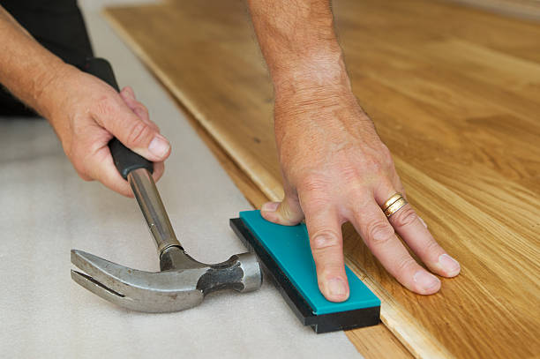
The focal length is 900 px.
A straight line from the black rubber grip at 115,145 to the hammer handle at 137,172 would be 4cm long.
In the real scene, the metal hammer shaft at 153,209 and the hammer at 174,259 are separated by 7cm, point to point.
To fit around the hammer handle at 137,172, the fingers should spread 3cm.
